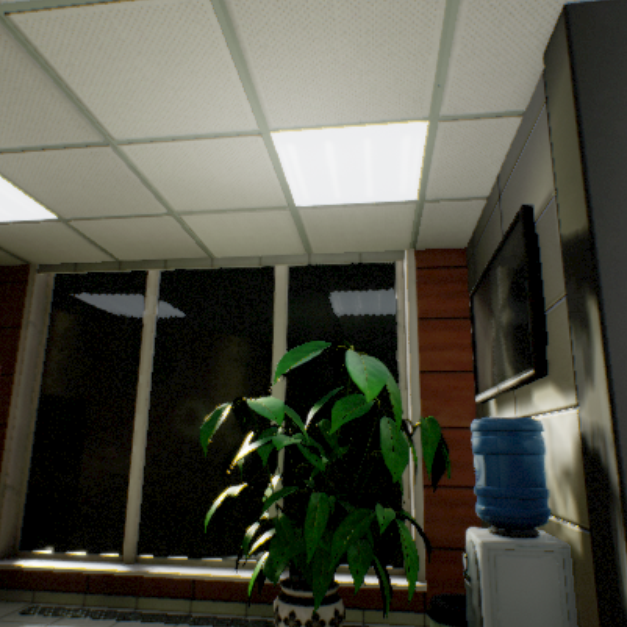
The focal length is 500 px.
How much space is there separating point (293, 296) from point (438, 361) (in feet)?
5.18

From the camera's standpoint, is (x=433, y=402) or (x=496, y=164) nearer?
(x=496, y=164)

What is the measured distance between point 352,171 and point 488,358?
158 centimetres

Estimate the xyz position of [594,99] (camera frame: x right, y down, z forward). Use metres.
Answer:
(1.14, -0.86, 2.08)

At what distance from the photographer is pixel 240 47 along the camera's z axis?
248cm

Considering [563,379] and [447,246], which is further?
[447,246]

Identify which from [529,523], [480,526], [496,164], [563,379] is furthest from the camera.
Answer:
[480,526]

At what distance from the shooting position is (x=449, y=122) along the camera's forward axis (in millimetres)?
2992

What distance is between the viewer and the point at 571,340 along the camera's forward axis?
2.20m

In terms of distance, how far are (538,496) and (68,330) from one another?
4.86m

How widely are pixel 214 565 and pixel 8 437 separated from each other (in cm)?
241

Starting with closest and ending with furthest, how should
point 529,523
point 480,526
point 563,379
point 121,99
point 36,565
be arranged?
point 529,523 → point 563,379 → point 121,99 → point 480,526 → point 36,565

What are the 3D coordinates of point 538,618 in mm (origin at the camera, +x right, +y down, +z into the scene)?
(890, 1209, 1937)

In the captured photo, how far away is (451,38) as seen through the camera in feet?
7.91

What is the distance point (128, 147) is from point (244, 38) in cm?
124

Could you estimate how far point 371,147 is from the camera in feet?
10.6

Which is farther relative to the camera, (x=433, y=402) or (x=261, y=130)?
(x=433, y=402)

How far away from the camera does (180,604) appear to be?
428 cm

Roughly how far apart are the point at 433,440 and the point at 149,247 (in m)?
3.17

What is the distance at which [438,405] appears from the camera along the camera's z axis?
4.47 metres

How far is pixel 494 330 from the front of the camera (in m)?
3.18

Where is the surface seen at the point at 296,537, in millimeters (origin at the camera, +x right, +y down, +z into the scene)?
(-124, 1598, 3499)

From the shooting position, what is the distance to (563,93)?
221 cm
